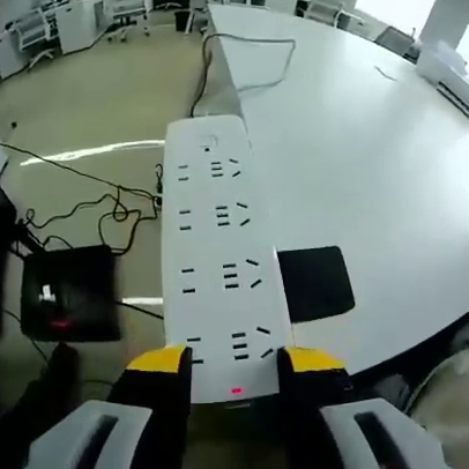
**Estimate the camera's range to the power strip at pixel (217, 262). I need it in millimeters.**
The power strip at pixel (217, 262) sits about 147 mm away.

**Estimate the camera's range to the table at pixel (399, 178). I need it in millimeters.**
The table at pixel (399, 178) sits about 232 mm away.

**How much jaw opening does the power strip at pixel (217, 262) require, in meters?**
Around 0.072 m, I'd say.

